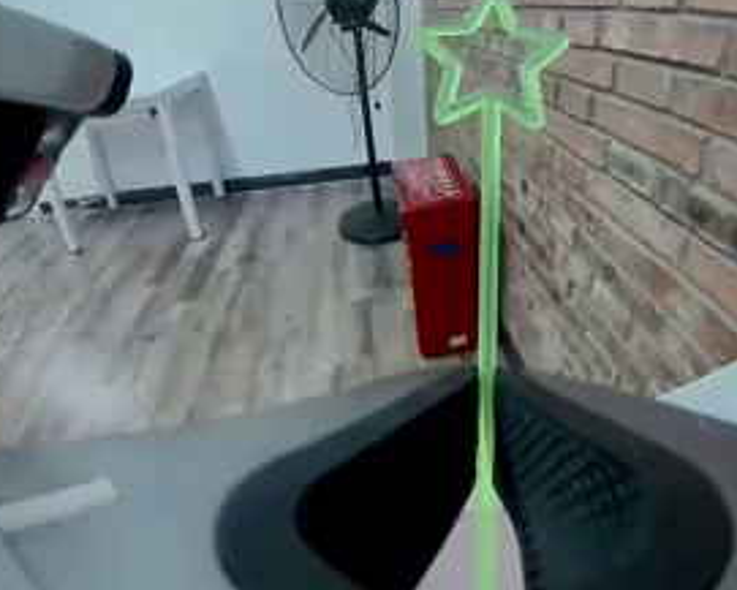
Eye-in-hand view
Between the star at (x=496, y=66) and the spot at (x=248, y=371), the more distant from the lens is the spot at (x=248, y=371).
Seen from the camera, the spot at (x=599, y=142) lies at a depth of 494 millimeters.
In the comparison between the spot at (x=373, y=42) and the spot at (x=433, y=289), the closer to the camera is the spot at (x=433, y=289).
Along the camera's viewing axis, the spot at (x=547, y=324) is 869 millimeters out.
